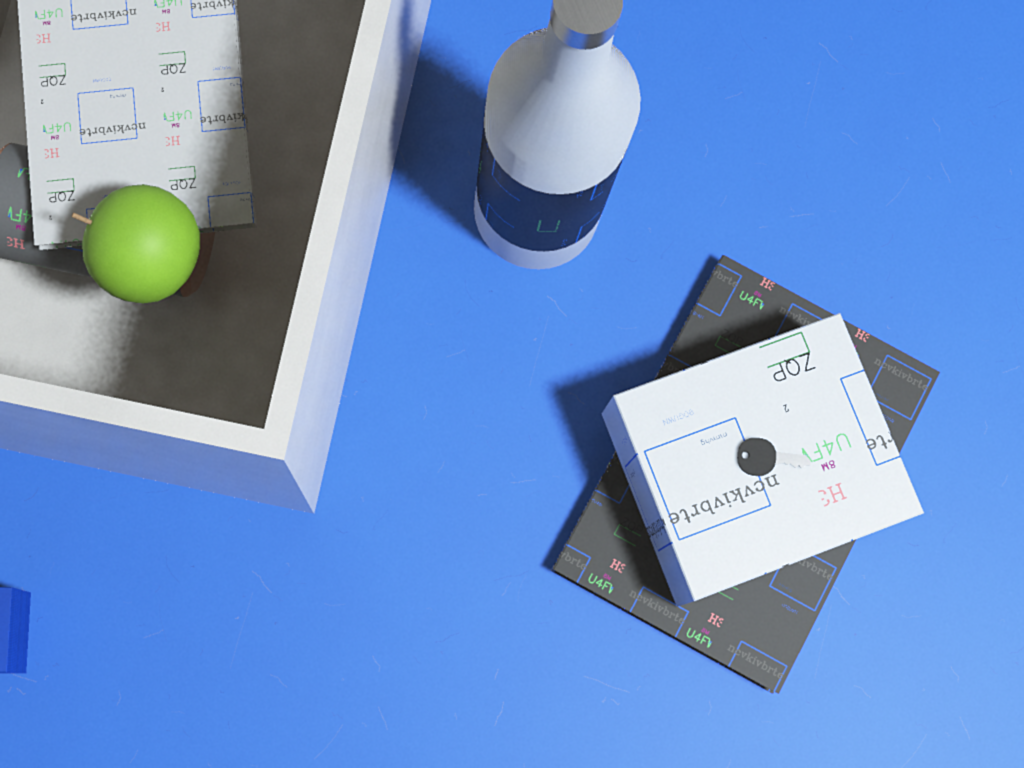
> I'm wondering how far the point at (584,602) is from the box @ (780,508).
[A] 199 millimeters
[B] 297 millimeters
[C] 134 millimeters
[D] 444 millimeters
[C] 134 millimeters
> From where this photo was taken, how far away is the bottle @ (555,135)?
[A] 778 millimeters
[B] 459 millimeters
[A] 778 millimeters
> How long would a straight line from the key @ (765,457) to the bottle @ (555,135) be?
[A] 135 millimeters
[B] 225 millimeters
[C] 376 millimeters
[B] 225 millimeters
> What's the length of the vector from the point at (9,442) to the point at (898,466)?
[A] 127 millimeters
[B] 65 millimeters
[C] 249 millimeters
[D] 489 millimeters
[D] 489 millimeters
> please estimate depth for the key @ (765,457)
[A] 886 millimeters
[B] 1290 millimeters
[A] 886 millimeters
